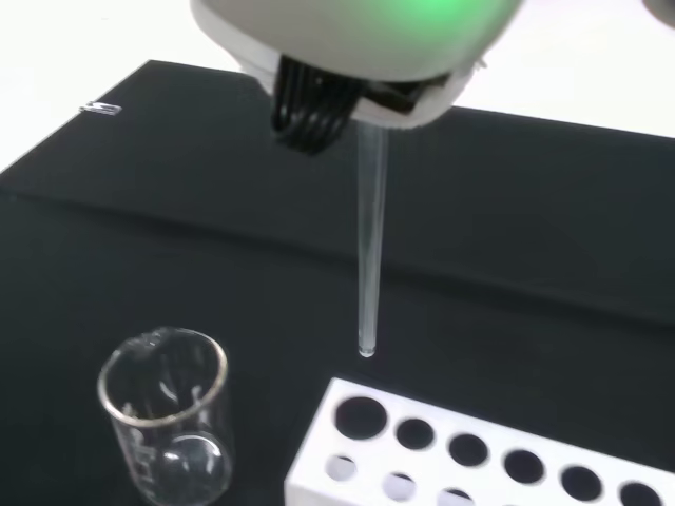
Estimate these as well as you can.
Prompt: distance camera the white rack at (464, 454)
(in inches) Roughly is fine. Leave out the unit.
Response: 15

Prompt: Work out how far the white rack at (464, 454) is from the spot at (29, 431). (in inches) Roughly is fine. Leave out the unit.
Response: 12

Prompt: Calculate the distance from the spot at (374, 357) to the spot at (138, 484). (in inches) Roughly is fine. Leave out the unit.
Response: 8

